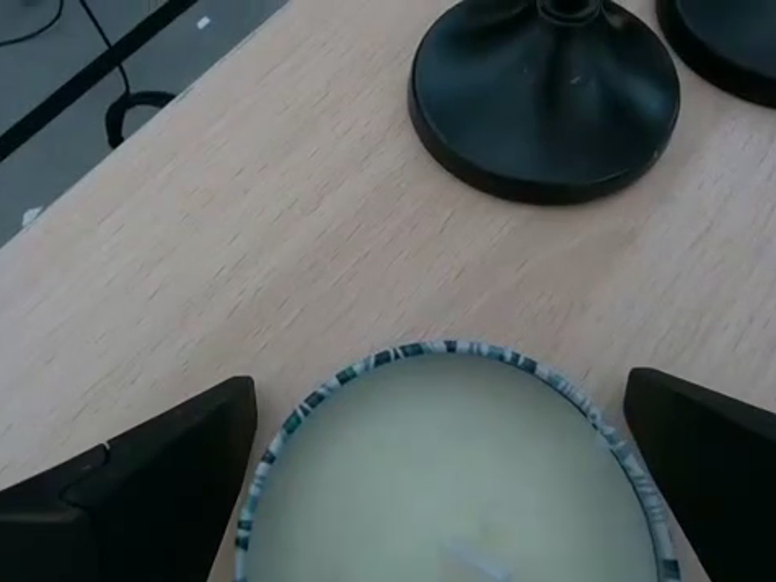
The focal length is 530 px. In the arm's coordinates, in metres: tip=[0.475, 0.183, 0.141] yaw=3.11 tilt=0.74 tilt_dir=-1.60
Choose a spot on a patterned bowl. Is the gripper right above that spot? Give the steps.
Patterned bowl: pixel (454, 473)
Going straight down, the gripper lands at: (437, 391)
Error right in the picture ≈ 0.000 m
Error up in the picture ≈ -0.018 m
Picture right, in the arm's axes = (cos(yaw), sin(yaw)) = (cos(3.11), sin(3.11)) = (-1.000, 0.032)
Picture up, in the arm's axes = (-sin(yaw), cos(yaw)) = (-0.032, -1.000)
Move = error right × picture right + error up × picture up = 0.000 × (-1.000, 0.032) + (-0.018) × (-0.032, -1.000) = (0.001, 0.018) m
New position = tip + move = (0.475, 0.183) + (0.001, 0.018) = (0.476, 0.201) m
Length of the move = √(0.001² + 0.018²) = 0.018 m
Lined up (within 0.02 m)? 0.018 < 0.02, so yes
